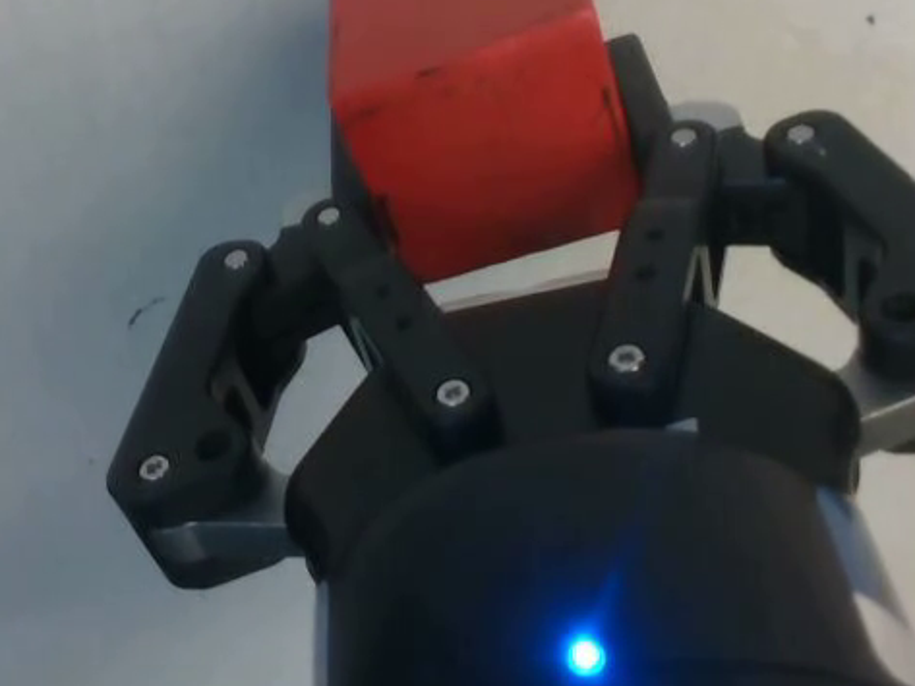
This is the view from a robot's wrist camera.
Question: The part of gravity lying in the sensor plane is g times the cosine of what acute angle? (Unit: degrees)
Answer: 50

